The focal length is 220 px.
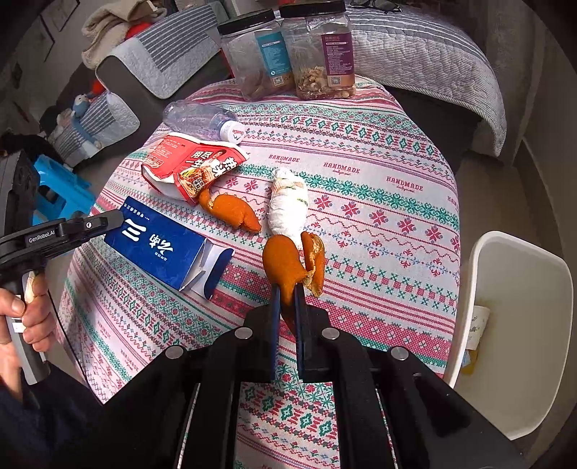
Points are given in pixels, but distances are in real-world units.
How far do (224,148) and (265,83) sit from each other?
0.166 metres

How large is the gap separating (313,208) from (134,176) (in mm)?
347

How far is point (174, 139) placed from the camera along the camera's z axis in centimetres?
26.1

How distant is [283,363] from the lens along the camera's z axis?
0.534 feet

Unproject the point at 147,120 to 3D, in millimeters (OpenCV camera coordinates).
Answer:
(-566, -464, 671)

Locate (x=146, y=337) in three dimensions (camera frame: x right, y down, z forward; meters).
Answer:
(-0.162, 0.116, 0.197)

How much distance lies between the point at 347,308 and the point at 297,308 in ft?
0.295

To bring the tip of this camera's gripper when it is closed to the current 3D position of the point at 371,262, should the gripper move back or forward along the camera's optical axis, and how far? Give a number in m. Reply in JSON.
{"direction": "forward", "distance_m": 0.054}

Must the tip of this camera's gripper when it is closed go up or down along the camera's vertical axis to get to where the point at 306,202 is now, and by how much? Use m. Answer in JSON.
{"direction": "up", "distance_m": 0.066}

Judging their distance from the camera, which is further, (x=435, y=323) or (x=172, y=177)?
(x=172, y=177)

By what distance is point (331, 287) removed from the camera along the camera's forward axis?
18.2cm

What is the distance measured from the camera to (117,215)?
0.171 metres

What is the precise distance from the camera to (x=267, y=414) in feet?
0.471

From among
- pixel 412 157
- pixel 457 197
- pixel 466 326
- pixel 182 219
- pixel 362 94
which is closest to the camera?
pixel 466 326

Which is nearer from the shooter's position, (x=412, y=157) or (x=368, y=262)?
(x=368, y=262)

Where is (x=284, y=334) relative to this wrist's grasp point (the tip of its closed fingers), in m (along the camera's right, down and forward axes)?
(-0.004, 0.046, 0.044)

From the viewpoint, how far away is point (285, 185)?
0.205 meters

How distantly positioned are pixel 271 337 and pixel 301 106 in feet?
1.031

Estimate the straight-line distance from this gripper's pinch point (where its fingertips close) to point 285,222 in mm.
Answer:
79

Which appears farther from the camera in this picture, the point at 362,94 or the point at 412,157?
the point at 362,94

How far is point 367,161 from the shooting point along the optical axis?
0.228m

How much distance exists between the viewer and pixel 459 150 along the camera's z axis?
1.174ft

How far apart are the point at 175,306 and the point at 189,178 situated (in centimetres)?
13.6

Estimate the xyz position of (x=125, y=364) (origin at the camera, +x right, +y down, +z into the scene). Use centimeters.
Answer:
(-20.4, 16.1, 18.6)

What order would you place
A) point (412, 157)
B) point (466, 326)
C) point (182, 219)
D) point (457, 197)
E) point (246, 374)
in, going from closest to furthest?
point (246, 374) → point (466, 326) → point (457, 197) → point (412, 157) → point (182, 219)

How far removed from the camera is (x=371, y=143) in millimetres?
244

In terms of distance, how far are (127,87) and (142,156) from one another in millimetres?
502
